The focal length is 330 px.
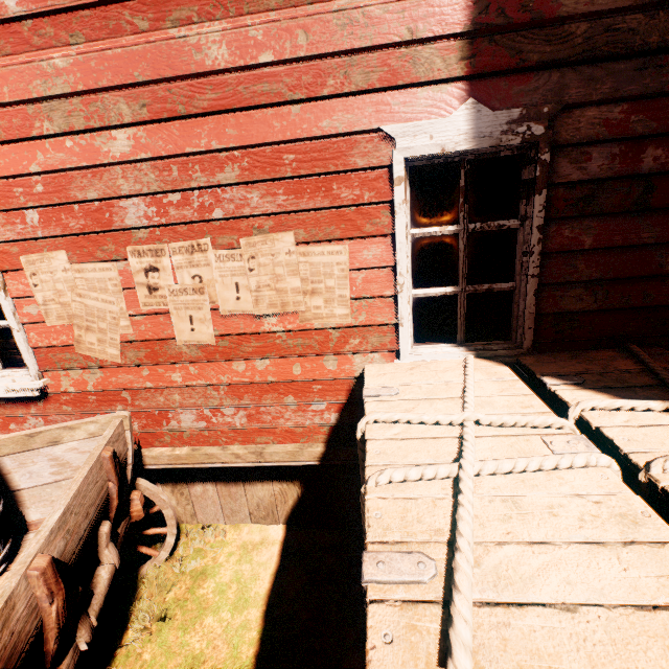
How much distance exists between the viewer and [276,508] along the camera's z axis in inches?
130

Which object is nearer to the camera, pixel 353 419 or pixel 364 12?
pixel 364 12

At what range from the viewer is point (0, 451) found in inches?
89.8

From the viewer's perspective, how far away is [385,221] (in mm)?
2279

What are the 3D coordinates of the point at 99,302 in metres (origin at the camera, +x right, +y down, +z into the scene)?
(-1.83, -0.25, 2.62)

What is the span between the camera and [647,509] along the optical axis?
3.72ft

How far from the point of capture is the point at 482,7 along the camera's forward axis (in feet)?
6.16

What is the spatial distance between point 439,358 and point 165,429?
242cm

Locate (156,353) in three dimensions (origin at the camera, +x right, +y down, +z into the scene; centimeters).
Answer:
(-146, 16, 274)

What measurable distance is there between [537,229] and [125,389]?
3.39m

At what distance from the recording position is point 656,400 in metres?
1.65

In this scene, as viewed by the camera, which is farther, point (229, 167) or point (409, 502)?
point (229, 167)

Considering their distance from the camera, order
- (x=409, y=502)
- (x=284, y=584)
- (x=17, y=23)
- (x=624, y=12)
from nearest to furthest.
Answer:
(x=409, y=502), (x=624, y=12), (x=17, y=23), (x=284, y=584)

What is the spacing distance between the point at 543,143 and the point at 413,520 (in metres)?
2.23

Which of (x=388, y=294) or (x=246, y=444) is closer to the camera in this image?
(x=388, y=294)

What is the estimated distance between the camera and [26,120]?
2266mm

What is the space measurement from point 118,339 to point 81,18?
2.10 meters

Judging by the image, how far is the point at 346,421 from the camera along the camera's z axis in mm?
2795

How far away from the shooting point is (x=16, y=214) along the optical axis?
248cm

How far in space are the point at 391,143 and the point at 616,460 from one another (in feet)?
6.84

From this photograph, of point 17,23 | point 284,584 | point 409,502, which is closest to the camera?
point 409,502

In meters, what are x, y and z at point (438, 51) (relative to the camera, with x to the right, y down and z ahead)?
(0.61, -1.66, 1.97)

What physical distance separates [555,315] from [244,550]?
3323mm
